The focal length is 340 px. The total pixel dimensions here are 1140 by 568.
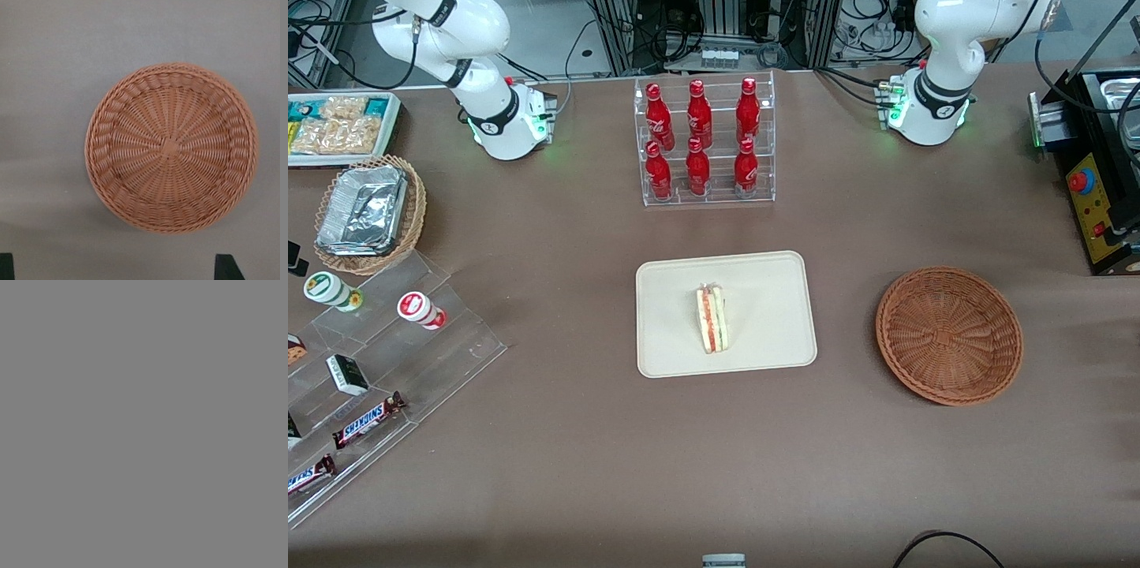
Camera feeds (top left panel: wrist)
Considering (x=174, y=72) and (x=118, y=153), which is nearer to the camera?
(x=174, y=72)

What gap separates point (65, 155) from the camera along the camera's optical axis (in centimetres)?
63.5

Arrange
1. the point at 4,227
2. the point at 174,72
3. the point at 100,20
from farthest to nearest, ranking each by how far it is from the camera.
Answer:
the point at 4,227
the point at 100,20
the point at 174,72

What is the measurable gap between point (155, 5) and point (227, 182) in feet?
1.115

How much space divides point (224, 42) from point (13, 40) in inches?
14.81

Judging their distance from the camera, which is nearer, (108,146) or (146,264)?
(108,146)

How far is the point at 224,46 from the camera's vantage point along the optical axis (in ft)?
2.010

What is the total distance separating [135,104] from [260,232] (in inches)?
13.64

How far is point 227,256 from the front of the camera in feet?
0.447

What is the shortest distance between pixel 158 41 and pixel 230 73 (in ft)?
0.465

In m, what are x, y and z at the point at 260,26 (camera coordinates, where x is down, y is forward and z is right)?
(-0.202, 0.609, 0.214)

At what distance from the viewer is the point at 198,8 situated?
60.5 cm

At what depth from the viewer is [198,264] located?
66.0 centimetres

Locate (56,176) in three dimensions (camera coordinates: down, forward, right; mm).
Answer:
(69, 640, -156)

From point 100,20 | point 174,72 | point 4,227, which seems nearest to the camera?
point 174,72

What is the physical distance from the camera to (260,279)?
66.3 centimetres

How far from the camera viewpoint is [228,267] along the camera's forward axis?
0.130 metres

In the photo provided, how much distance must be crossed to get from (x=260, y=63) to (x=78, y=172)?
0.388 meters

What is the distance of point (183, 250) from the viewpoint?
0.656 m

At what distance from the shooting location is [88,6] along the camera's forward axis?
60.5 cm

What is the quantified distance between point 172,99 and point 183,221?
0.718 feet

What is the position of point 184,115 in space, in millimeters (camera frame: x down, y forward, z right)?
(-43, 611, 79)

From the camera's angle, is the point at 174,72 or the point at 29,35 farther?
the point at 29,35
